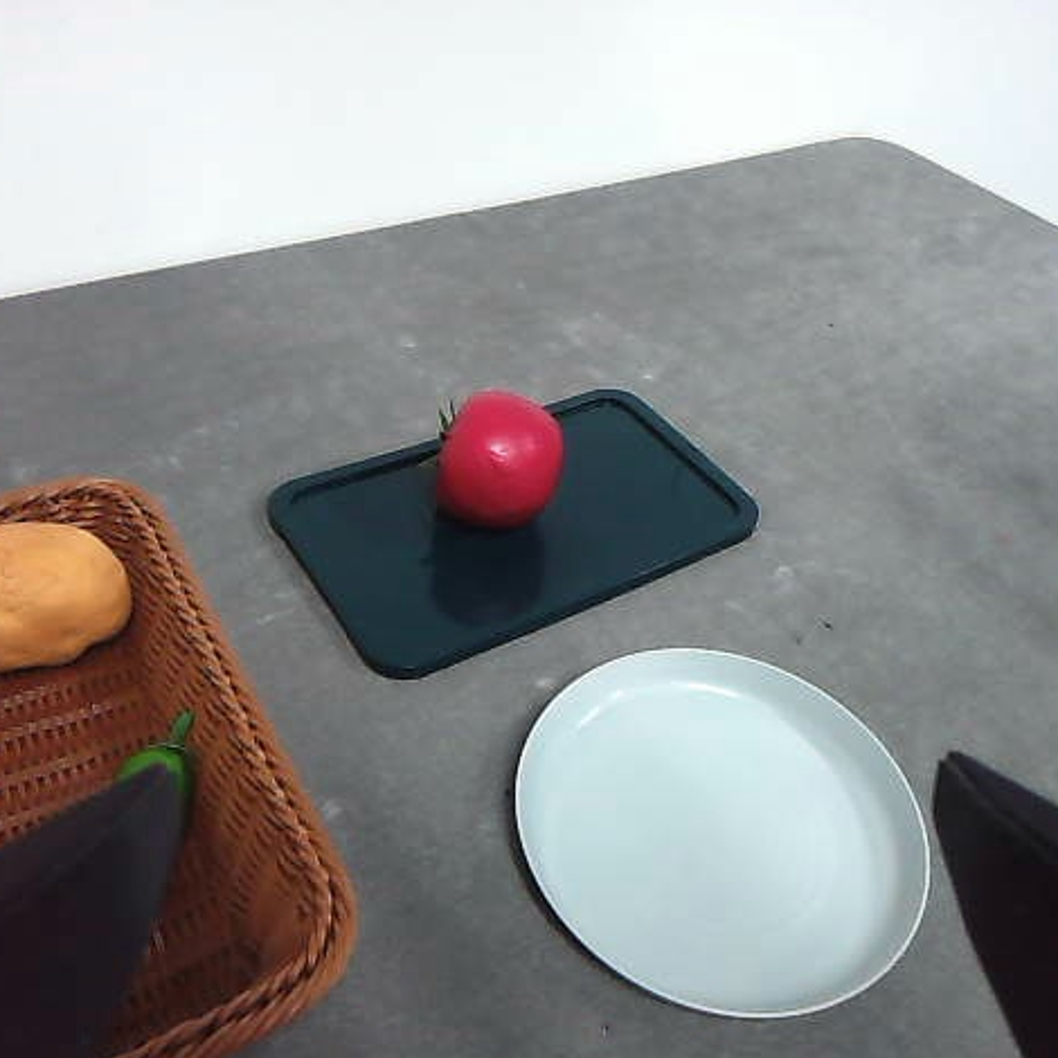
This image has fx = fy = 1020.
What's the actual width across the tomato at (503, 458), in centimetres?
7.0 cm.
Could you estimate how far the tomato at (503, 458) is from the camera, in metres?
0.571 m.
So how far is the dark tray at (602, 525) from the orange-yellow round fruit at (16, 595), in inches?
12.4 in.
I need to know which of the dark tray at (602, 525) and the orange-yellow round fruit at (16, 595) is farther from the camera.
The dark tray.
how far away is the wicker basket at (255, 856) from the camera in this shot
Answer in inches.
15.6 in.
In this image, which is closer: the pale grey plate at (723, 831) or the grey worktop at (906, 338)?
The pale grey plate.
